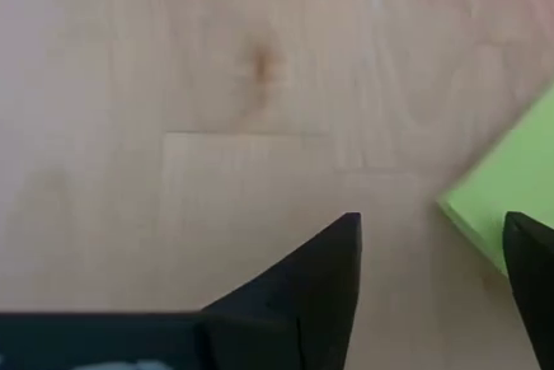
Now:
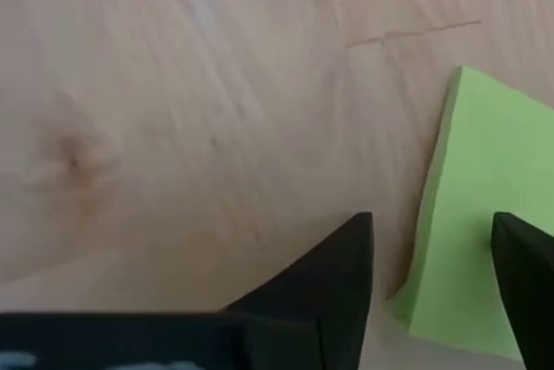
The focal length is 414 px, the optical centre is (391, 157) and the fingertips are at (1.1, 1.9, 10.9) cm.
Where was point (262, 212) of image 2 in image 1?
[373, 145]
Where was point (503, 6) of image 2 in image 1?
out of view
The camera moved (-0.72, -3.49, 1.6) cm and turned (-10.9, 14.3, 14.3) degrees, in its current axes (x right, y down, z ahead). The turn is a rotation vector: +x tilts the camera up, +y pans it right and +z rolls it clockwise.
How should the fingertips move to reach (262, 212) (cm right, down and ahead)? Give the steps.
In image 1: (373, 145)
Lens distortion: small
With the camera's turn undone = (373, 145) rotated by (10.9, -14.3, -14.3) degrees = (252, 82)
Disparity in y = 82 - 212 = -130 px
Pixels from centre = 82 - 157 = -75 px
Depth = (focal length * move down - pixels from centre * move ahead) / disparity = (414 * (-3.49) - (-75) * 1.6) / (-130) = (-1444.86 - (-120)) / (-130) = -1324.86 / (-130) = 10.2 cm
Right of the camera = (x - centre x) * depth / focal length = (262 - 391) * 10.2 / 414 = -3.2 cm
Down from the camera = (y - centre y) * depth / focal length = (212 - 157) * 10.2 / 414 = 1.4 cm
Offset = (right, down, depth) - fingertips = (-3.2, 1.4, 10.2) - (1.1, 1.9, 10.9) = (-4.3, -0.5, -0.7) cm
Between the fingers? maybe
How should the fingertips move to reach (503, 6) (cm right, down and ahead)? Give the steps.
In image 1: out of view, so can't triangulate
Depth ≈ 13.7 cm
Right of the camera = (x - centre x) * depth / focal length = (503 - 391) * 13.7 / 414 = 3.7 cm
Down from the camera = (y - centre y) * depth / focal length = (6 - 157) * 13.7 / 414 = -5.0 cm
Offset = (right, down, depth) - fingertips = (3.7, -5.0, 13.7) - (1.1, 1.9, 10.9) = (2.6, -6.9, 2.8) cm
Between the fingers? no
